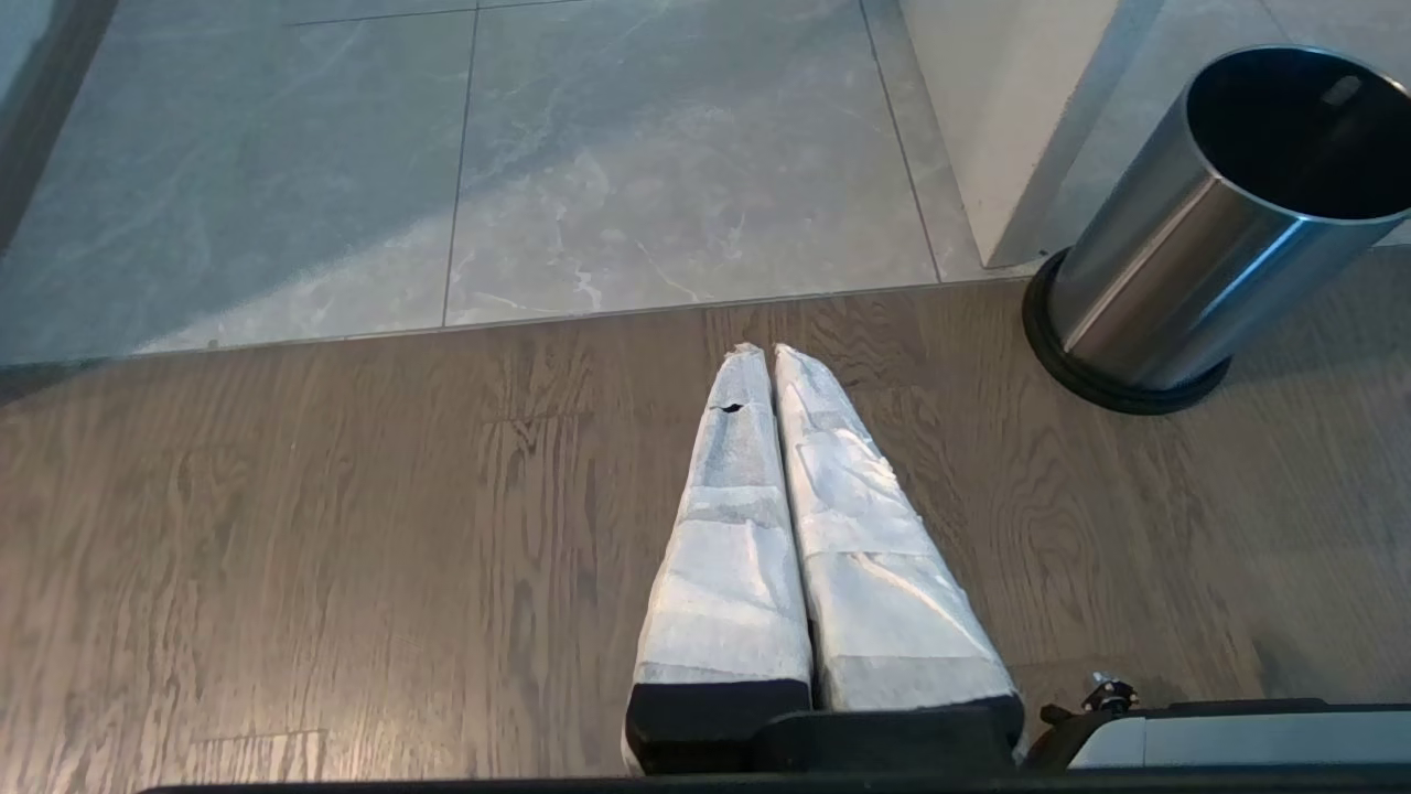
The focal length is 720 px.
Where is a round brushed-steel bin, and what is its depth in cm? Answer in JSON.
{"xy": [1115, 304], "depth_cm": 71.1}
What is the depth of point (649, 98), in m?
1.04
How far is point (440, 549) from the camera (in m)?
0.75
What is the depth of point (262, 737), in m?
0.67
